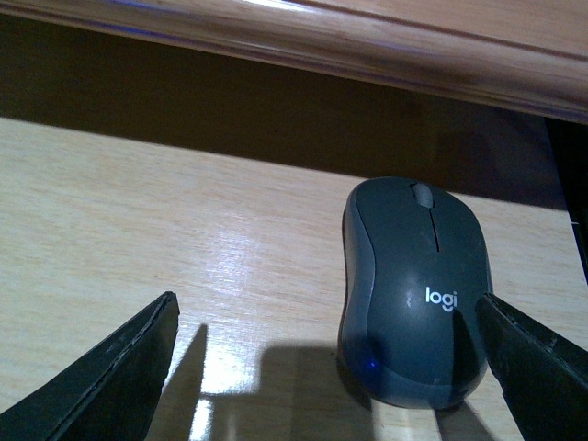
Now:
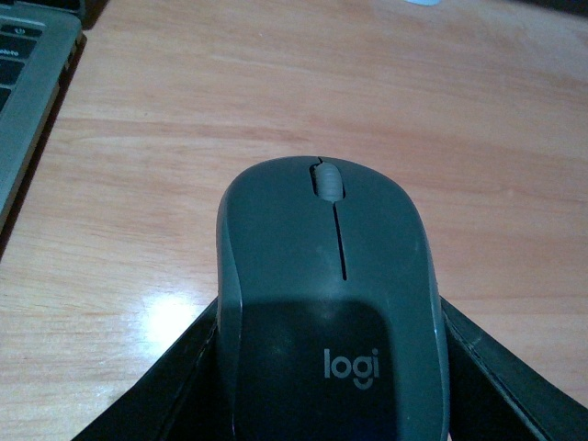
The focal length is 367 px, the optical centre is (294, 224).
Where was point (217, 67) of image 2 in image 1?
out of view
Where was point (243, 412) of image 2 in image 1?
moved
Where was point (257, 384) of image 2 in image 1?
moved
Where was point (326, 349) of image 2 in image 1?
moved
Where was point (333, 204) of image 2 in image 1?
moved
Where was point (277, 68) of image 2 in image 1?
out of view
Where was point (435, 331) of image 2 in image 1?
on the gripper
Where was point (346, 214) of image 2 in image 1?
moved
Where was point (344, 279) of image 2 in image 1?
moved
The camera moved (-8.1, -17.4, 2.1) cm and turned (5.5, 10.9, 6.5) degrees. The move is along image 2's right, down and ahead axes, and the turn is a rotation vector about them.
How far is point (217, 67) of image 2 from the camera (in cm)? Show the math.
Same point in image 1: out of view, so can't triangulate
Depth by eye ~ 22.3 cm
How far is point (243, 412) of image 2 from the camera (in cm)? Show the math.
Same point in image 1: it moved, so can't triangulate
Depth by eye ~ 7.0 cm
